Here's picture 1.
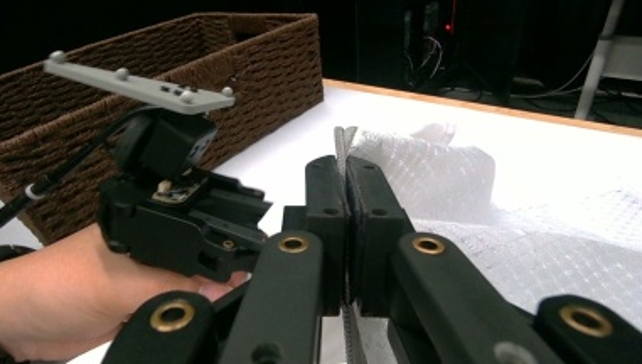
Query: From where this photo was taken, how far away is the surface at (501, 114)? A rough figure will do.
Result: About 432 mm
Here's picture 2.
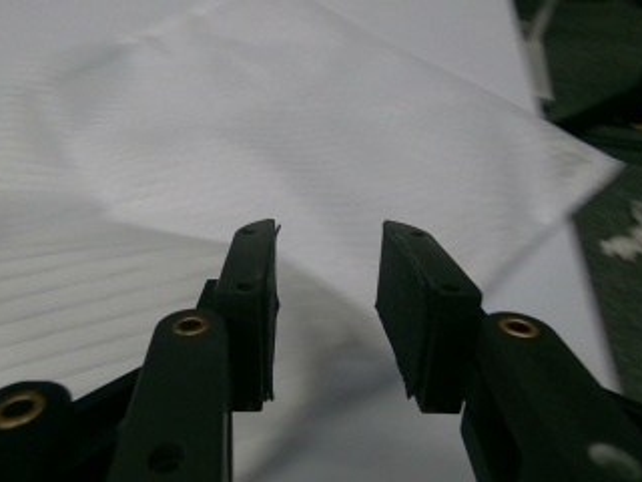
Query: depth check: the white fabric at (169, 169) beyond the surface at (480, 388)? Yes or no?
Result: Yes
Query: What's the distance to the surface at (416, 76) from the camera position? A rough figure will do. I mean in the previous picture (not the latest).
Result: About 1845 mm
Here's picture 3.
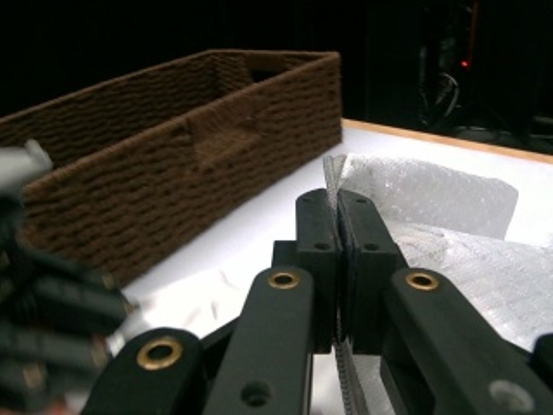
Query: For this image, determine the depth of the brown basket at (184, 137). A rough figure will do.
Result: About 345 mm
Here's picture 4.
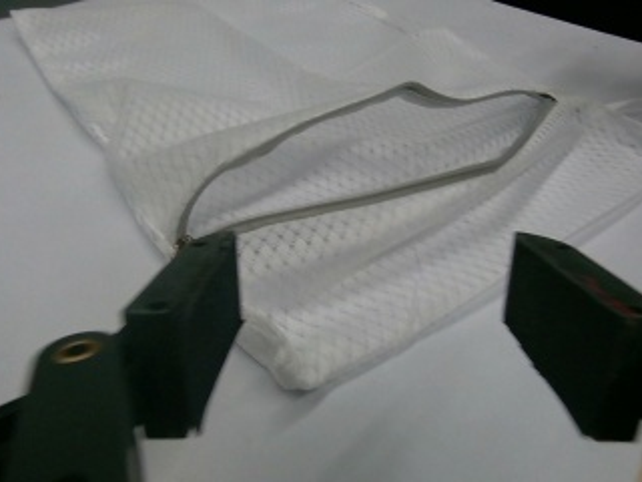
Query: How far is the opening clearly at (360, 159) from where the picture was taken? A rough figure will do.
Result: About 232 mm
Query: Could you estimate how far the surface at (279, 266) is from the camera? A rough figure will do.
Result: About 190 mm
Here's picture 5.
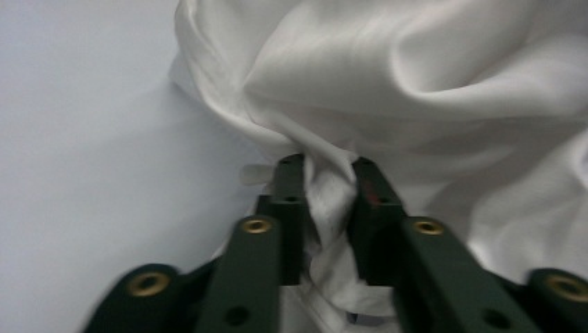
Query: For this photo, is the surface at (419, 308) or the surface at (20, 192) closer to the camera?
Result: The surface at (419, 308)
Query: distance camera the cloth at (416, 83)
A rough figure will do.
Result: About 91 mm
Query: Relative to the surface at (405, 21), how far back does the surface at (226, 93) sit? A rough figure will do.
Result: About 24 mm
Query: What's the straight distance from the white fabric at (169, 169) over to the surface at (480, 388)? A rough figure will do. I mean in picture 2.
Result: About 168 mm
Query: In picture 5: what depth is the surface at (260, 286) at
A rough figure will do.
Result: About 54 mm
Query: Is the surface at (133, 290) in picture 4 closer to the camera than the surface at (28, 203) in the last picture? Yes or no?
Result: No
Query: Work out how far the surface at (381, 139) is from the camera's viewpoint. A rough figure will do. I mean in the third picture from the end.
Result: About 500 mm
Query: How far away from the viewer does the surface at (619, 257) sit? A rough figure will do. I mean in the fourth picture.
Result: About 203 mm
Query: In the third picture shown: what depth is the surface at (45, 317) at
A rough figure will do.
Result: About 178 mm
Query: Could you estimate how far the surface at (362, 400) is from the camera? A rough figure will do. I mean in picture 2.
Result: About 140 mm
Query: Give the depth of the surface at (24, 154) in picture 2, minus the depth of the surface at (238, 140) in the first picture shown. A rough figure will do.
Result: -221 mm
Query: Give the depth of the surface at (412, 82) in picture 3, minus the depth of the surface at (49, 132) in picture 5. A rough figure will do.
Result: 1384 mm
